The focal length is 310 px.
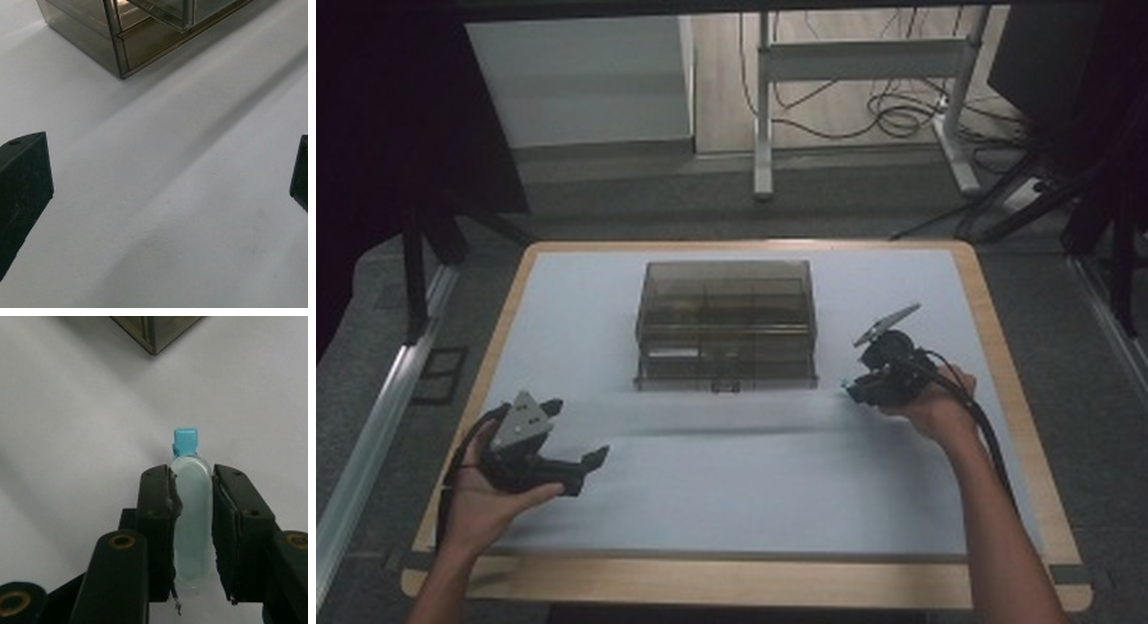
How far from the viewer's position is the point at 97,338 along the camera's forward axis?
0.15 m

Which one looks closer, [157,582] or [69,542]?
[157,582]

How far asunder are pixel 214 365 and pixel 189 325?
0.02 metres

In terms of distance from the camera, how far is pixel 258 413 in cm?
13.4

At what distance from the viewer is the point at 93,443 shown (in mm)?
135

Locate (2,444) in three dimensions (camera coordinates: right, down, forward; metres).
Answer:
(-0.065, -0.011, 0.137)

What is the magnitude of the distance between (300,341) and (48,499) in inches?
5.20

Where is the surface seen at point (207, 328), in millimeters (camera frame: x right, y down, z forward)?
(25, -66, 145)

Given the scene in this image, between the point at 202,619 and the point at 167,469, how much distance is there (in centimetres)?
6.0

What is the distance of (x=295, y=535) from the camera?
73mm

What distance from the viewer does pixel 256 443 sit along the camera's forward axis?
5.15 inches

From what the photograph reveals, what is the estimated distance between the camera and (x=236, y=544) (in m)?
0.07

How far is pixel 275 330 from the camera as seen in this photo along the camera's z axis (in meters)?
0.14

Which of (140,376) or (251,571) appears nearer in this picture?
(251,571)

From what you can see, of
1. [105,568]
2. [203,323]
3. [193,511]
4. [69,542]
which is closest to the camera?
[105,568]

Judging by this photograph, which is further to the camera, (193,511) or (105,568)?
(193,511)

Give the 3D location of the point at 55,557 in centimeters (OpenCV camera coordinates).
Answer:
(-3.9, 3.5, 12.4)

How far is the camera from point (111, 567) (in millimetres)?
64

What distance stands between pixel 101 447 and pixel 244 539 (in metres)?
0.08

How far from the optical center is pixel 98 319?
14.9 centimetres

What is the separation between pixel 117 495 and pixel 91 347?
71 millimetres

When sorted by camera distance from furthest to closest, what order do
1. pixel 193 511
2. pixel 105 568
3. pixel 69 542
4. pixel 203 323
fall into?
pixel 203 323
pixel 69 542
pixel 193 511
pixel 105 568
